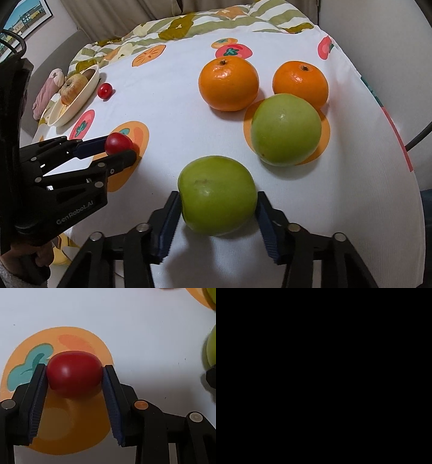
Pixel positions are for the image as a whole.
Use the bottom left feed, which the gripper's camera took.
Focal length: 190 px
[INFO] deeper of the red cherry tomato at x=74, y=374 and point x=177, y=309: Point x=177, y=309
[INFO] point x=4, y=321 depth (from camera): 0.139 m
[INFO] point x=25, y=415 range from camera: 0.076 m
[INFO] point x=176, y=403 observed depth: 0.139 m
